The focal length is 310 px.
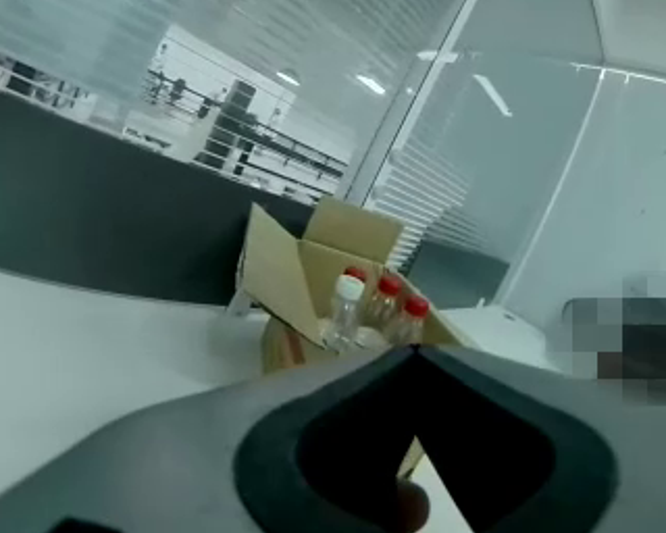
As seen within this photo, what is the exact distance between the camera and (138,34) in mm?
378

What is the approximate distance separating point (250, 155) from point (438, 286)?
0.771 metres

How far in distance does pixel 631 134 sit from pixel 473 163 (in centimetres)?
121.6

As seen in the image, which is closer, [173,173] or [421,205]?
[173,173]

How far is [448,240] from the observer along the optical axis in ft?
3.357

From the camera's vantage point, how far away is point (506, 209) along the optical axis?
117.8 cm

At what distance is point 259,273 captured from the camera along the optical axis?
0.996ft

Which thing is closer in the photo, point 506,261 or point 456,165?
point 456,165

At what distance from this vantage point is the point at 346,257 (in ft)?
1.919

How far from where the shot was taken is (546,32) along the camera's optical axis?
2.545ft

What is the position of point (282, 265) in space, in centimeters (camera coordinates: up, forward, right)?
(0.1, 38.2, -6.0)

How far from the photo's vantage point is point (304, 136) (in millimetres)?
604

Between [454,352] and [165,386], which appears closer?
[454,352]

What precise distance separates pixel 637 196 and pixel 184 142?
190.2cm

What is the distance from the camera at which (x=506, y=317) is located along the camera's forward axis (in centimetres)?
146.6

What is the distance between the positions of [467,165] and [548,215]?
3.226ft

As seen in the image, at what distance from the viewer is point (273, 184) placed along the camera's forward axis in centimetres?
62.5

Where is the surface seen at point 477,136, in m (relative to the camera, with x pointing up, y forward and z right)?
(0.400, 0.849, 0.446)

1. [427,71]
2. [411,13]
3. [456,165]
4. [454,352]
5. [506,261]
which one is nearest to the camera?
[454,352]

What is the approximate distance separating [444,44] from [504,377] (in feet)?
2.562

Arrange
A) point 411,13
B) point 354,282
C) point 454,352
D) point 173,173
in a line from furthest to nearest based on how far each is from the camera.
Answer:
point 411,13 > point 173,173 > point 354,282 > point 454,352

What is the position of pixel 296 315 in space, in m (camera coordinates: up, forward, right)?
(-0.044, 0.295, -0.033)

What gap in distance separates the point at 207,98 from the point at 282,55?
0.507 ft
